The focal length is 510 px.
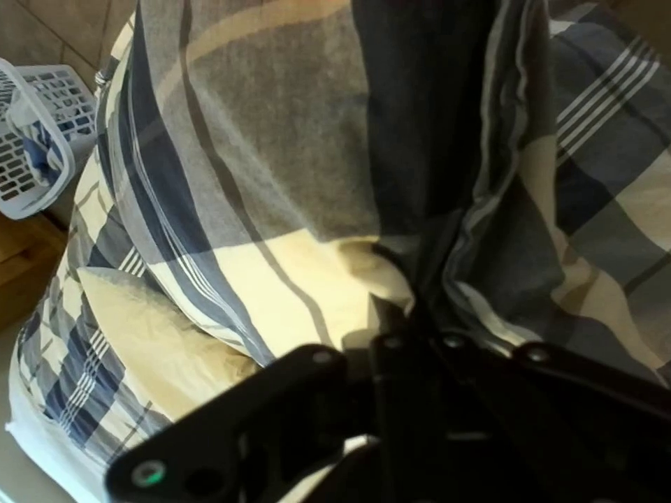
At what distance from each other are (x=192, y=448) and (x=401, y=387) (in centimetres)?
4.1

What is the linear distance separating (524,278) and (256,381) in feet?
0.30

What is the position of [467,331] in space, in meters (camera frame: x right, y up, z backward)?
(0.041, -0.025, -0.162)

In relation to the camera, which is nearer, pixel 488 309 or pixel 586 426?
pixel 586 426

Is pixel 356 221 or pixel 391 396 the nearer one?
pixel 391 396

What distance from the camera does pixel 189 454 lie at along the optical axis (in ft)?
0.29

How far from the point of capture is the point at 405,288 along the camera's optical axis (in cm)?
15.3

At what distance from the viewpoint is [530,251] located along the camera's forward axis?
0.16m

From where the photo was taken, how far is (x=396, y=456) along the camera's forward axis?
82 millimetres

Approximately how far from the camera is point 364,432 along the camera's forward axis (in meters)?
0.12

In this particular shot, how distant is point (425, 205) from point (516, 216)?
0.03 meters

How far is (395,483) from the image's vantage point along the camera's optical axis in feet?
0.24

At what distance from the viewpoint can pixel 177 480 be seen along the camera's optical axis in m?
0.08

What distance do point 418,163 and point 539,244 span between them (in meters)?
0.05

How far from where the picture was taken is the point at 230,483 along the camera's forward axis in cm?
8.5

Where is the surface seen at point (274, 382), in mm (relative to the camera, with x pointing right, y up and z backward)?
(-13, -28, -110)

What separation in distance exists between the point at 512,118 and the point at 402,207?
40mm

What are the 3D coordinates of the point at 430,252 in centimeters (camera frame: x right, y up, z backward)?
(2.8, 0.0, -15.4)

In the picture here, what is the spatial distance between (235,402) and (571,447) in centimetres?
6.1

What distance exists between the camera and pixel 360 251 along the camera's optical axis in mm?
151
